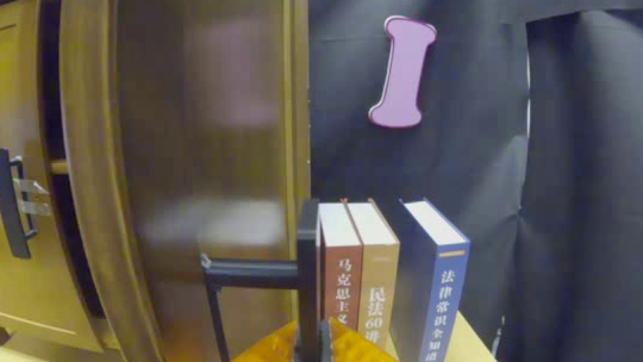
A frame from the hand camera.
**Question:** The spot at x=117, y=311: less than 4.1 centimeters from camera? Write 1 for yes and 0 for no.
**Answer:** 0

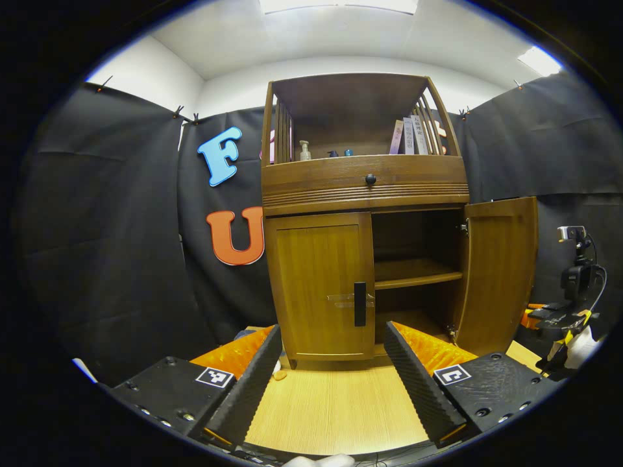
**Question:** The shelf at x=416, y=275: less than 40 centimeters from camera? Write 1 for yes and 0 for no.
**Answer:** 0

